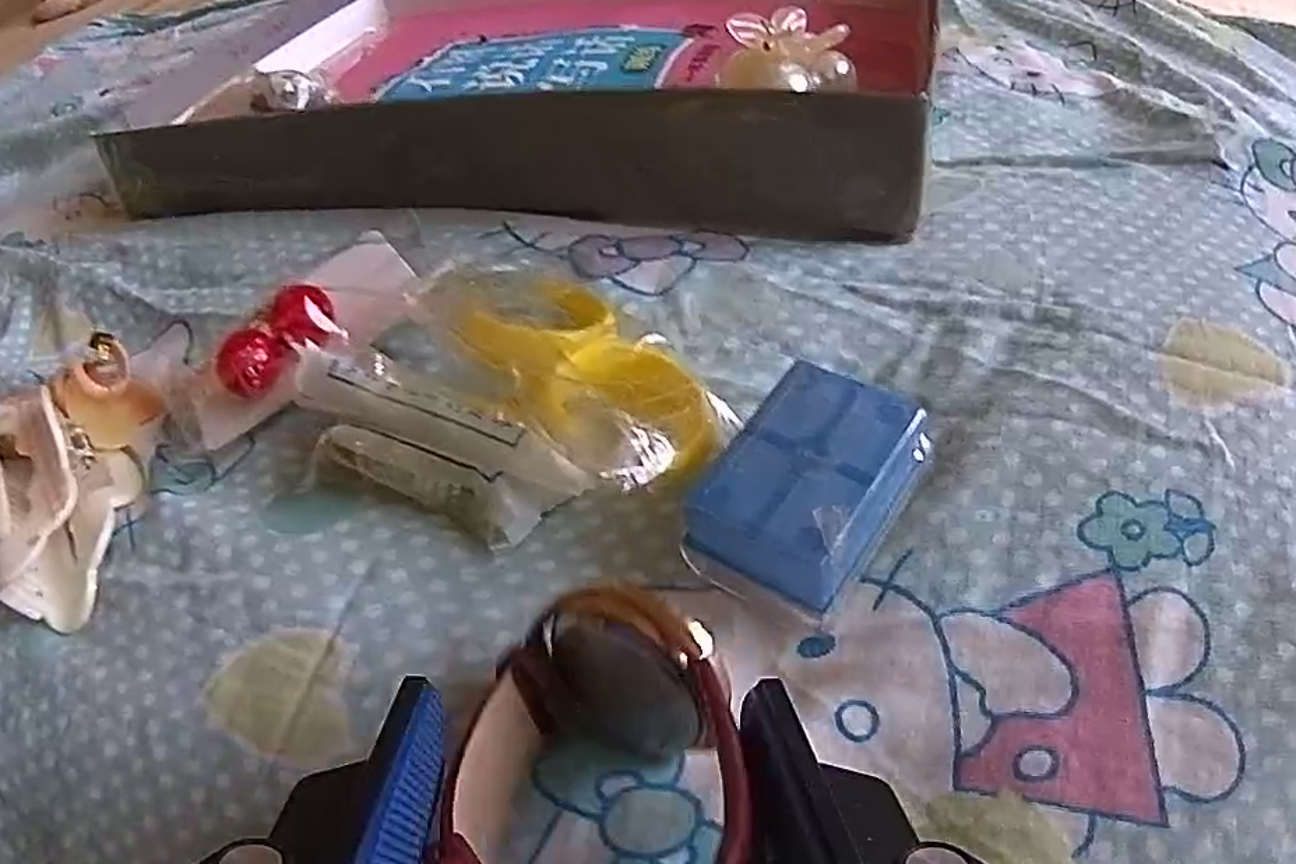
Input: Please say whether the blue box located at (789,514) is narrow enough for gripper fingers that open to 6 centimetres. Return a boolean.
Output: True
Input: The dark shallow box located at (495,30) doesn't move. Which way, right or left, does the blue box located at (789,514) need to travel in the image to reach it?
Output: left
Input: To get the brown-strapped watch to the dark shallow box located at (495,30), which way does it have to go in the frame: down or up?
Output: up
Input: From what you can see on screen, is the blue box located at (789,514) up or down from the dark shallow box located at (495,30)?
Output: down
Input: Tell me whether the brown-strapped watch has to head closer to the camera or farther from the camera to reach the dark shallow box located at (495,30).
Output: farther
